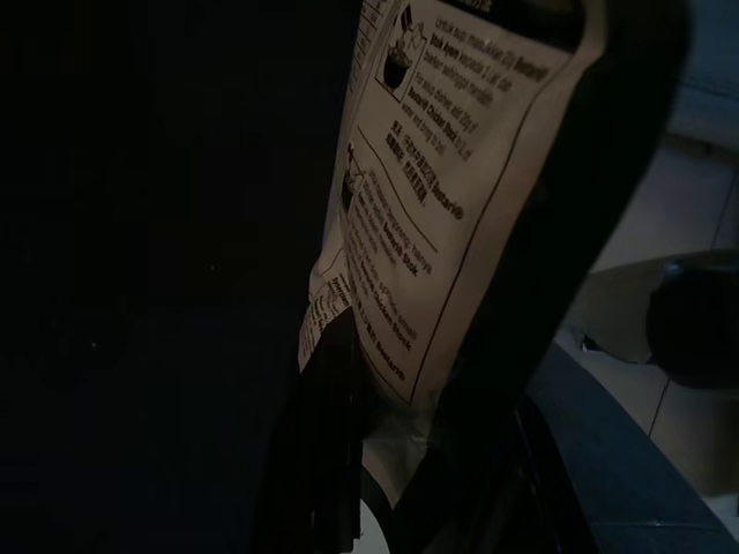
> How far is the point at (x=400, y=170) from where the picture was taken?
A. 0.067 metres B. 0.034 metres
A. 0.067 metres
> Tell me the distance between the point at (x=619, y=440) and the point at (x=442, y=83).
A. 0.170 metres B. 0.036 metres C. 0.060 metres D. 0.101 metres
C. 0.060 metres
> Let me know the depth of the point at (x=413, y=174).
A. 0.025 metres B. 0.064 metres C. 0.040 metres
B. 0.064 metres
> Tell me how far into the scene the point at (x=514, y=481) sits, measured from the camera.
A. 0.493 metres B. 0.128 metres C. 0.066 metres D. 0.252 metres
C. 0.066 metres
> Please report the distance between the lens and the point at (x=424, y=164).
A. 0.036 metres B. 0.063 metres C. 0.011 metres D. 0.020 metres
B. 0.063 metres
